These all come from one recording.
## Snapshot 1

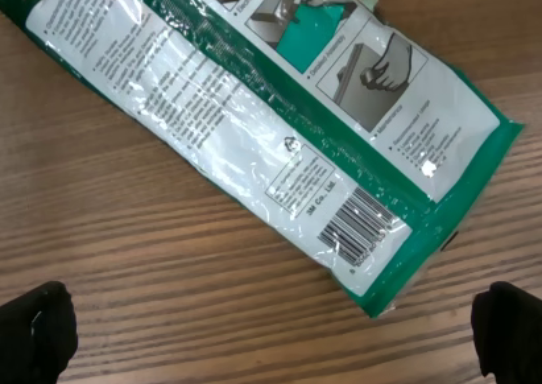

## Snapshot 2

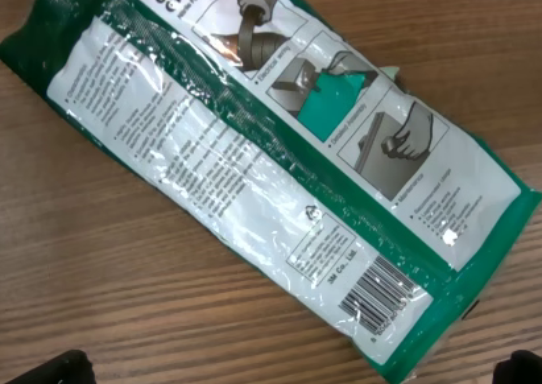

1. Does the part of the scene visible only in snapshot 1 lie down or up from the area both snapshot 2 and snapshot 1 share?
down
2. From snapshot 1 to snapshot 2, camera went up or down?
up
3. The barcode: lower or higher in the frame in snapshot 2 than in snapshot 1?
lower
